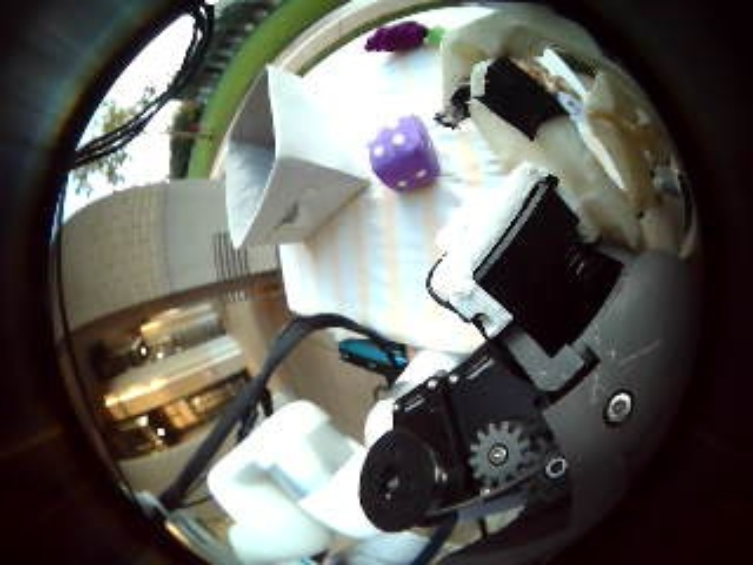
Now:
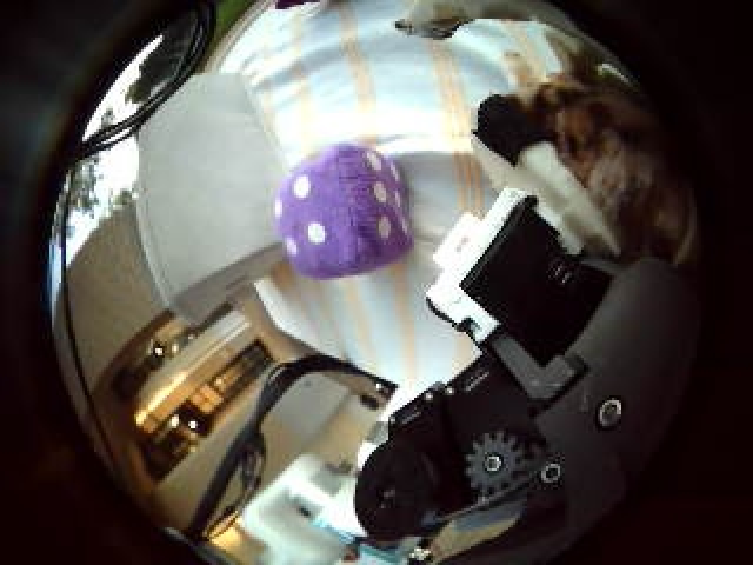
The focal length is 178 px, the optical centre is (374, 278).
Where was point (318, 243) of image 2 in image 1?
[397, 143]
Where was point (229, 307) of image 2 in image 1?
[224, 329]
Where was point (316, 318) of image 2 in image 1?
[343, 274]
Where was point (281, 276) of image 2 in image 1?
[319, 237]
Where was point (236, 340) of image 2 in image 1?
[223, 364]
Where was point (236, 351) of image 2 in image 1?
[220, 376]
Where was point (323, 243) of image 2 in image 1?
[400, 142]
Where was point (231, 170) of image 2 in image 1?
[327, 132]
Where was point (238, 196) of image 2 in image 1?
[331, 144]
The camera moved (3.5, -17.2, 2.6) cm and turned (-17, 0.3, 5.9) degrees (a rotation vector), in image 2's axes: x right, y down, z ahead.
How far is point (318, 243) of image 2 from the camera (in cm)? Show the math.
Match in image 1: (397, 143)
Lens distortion: too large to triangulate
Estimated depth ≈ 8.8 cm
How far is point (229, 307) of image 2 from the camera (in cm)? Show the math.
Match in image 1: (224, 329)
Lens distortion: too large to triangulate
Estimated depth ≈ 503.1 cm
